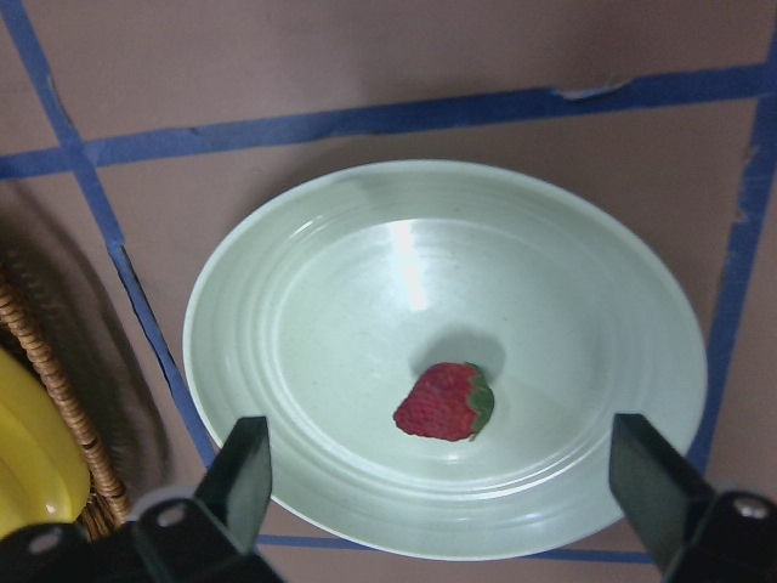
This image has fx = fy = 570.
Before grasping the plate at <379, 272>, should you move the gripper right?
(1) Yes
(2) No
2
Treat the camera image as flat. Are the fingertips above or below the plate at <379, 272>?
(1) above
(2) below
2
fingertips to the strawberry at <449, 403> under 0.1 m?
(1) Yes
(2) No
1
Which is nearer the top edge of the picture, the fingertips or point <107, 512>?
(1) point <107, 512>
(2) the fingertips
2
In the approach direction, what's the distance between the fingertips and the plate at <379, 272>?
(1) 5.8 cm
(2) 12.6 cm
1
